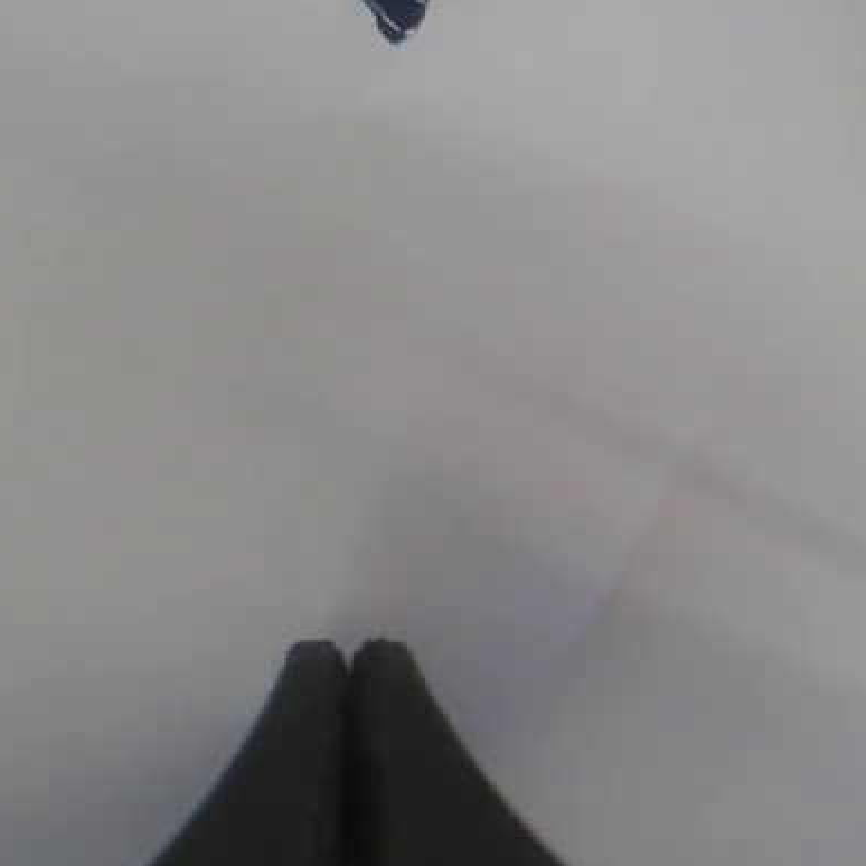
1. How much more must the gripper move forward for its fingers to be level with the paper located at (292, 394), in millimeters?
about 34mm
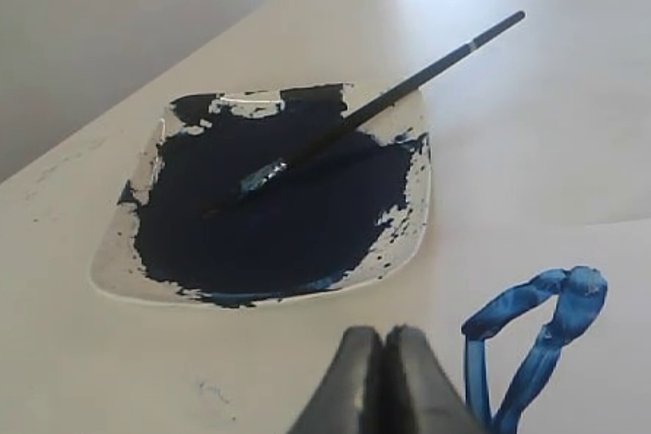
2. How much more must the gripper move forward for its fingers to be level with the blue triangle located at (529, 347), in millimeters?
about 260mm
